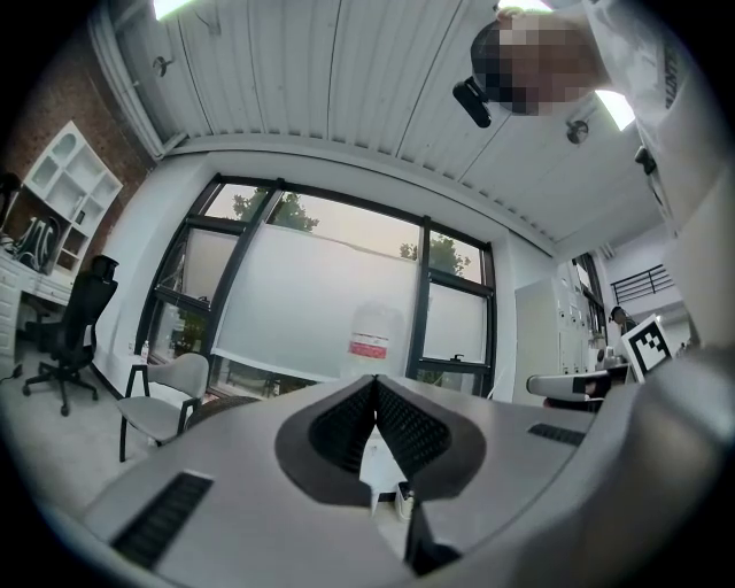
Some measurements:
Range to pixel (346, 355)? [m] It's about 0.805 m away.
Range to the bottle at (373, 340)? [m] It's about 0.763 m away.
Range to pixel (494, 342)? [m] It's about 1.516 m away.
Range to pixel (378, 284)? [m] It's about 1.513 m away.
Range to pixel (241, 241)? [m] It's about 1.253 m away.
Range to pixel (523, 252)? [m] It's about 1.668 m away.
